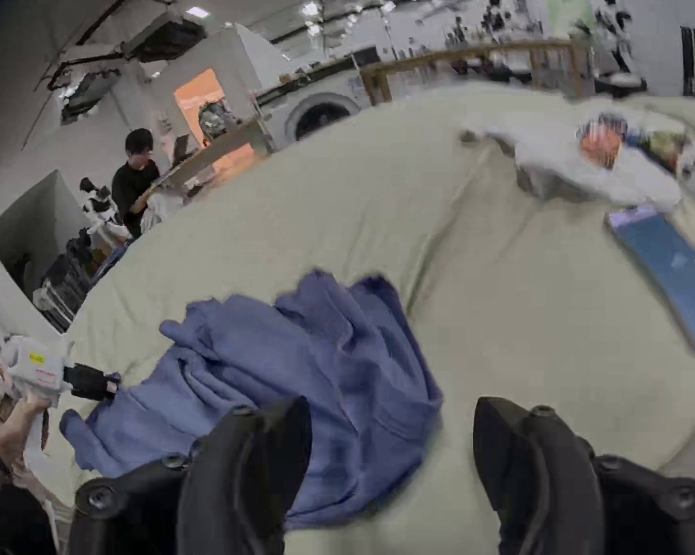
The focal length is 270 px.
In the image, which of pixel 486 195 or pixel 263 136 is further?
pixel 263 136

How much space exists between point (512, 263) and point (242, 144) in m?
1.79

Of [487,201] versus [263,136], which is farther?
[263,136]

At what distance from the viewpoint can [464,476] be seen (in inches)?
4.40

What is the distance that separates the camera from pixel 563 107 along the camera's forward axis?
39.3 cm

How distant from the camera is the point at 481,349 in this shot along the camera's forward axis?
159mm

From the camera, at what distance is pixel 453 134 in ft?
1.41

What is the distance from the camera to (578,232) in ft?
0.59

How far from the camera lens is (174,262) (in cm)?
54.4

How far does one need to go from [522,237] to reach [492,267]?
47mm

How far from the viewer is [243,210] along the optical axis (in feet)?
1.85

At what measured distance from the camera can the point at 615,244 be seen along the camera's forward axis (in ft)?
0.49

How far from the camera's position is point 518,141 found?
26.9cm

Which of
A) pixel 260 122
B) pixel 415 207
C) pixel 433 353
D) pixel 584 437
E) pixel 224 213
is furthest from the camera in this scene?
pixel 260 122

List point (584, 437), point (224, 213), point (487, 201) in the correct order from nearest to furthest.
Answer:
point (584, 437) < point (487, 201) < point (224, 213)

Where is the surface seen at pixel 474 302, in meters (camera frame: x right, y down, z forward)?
(0.094, 0.018, 0.185)

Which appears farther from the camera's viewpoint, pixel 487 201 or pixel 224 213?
pixel 224 213

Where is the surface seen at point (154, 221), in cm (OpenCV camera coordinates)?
(-139.8, -39.4, 163.7)

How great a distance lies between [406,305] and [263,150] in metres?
1.88

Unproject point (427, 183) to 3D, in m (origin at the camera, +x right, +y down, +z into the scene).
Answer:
(0.101, -0.124, 0.332)

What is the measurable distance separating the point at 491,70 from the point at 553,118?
164.05 inches

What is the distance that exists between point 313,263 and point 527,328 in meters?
0.23

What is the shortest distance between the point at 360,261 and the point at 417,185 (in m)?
0.14
